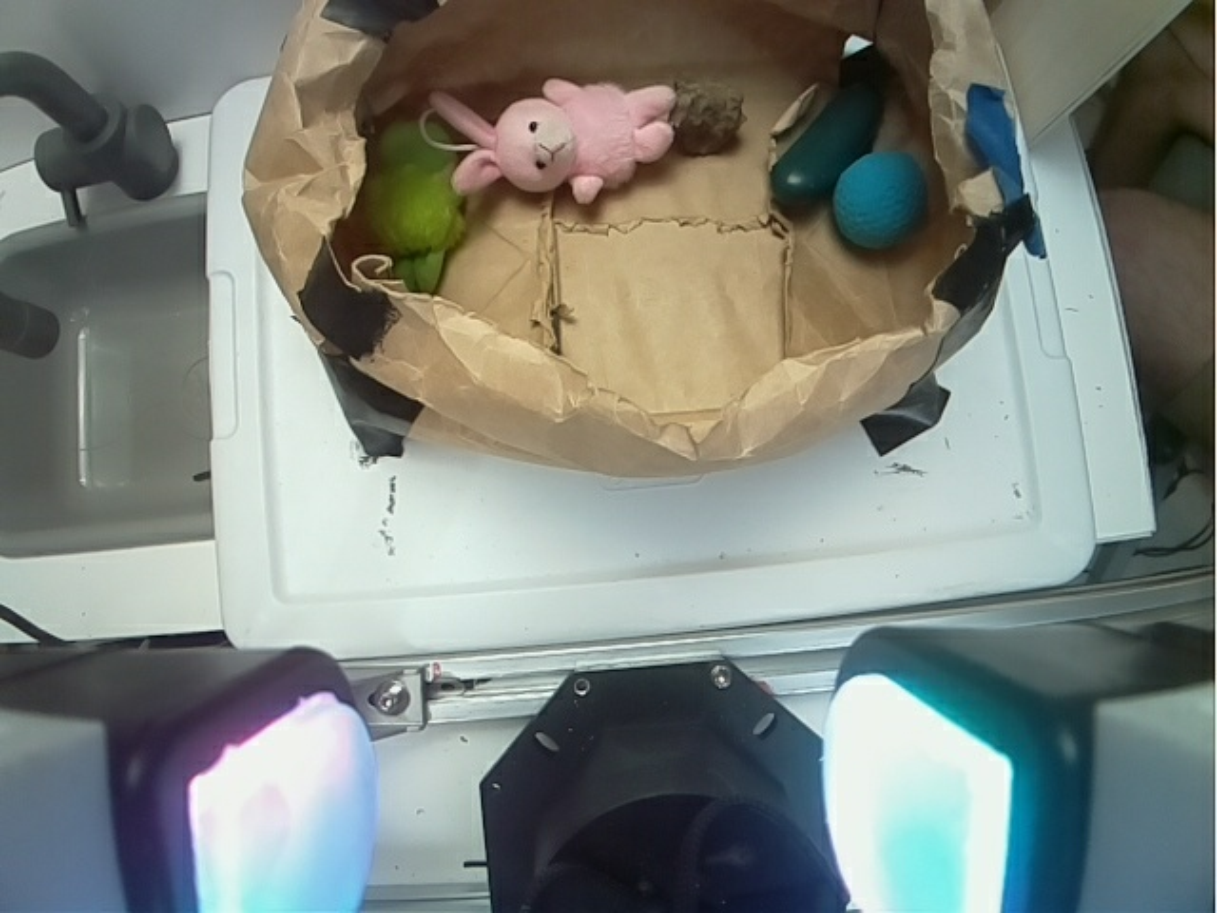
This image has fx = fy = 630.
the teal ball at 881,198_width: 3.9 cm
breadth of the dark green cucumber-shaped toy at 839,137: 2.5 cm
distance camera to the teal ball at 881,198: 25.9 cm
